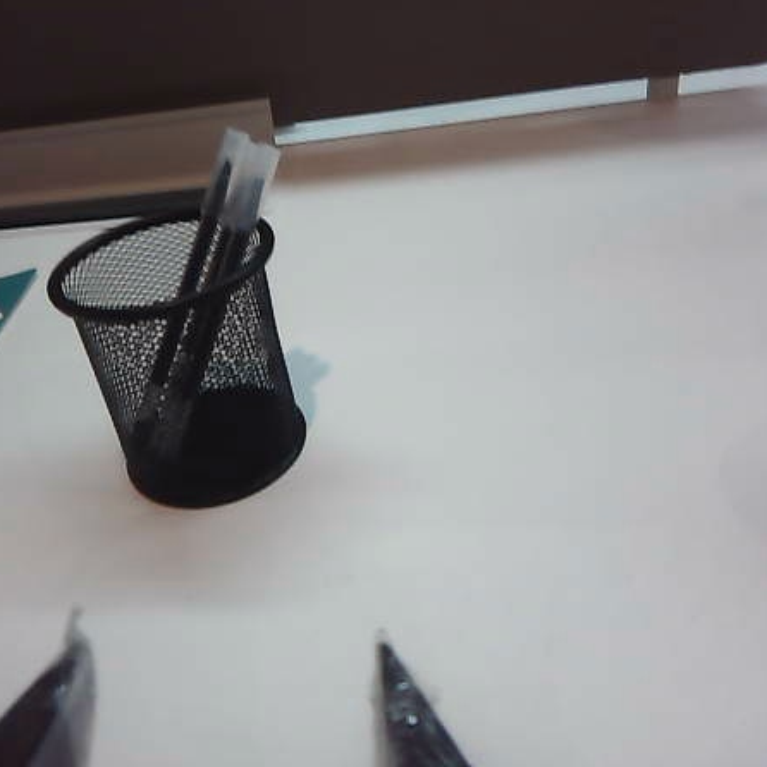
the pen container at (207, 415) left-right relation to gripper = left
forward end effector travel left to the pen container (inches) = 7.5
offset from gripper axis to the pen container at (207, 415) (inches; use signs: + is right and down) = -1.3, 4.1
